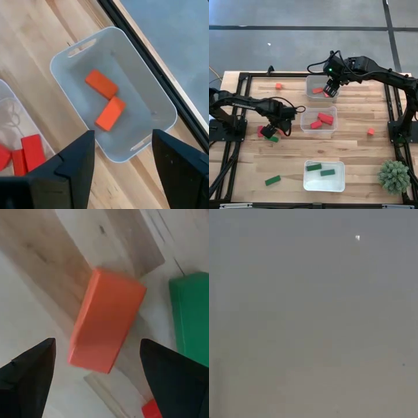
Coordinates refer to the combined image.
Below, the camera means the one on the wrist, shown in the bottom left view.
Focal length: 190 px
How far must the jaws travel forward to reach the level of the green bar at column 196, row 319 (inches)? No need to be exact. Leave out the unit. 1
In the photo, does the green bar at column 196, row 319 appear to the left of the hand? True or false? False.
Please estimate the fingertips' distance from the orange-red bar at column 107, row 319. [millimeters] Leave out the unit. 17
